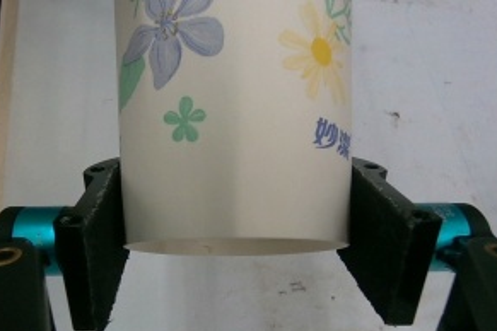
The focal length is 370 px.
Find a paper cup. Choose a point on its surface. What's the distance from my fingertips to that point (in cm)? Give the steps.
Where the fingertips would meet: pixel (230, 225), depth ≈ 11.2 cm
Paper cup: pixel (234, 89), depth ≈ 6.5 cm
Ahead = object depth − fingertip depth = 6.5 − 11.2 = -4.7 cm
Right of the fingertips ≈ -0.3 cm
Down from the fingertips ≈ -2.7 cm
Straight-line distance = √(ahead² + right² + down²) = √((-4.7)² + (-0.3)² + (-2.7)²) = 5.4 cm
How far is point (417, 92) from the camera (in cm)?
26.9
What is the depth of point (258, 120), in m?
0.07
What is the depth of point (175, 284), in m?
0.20
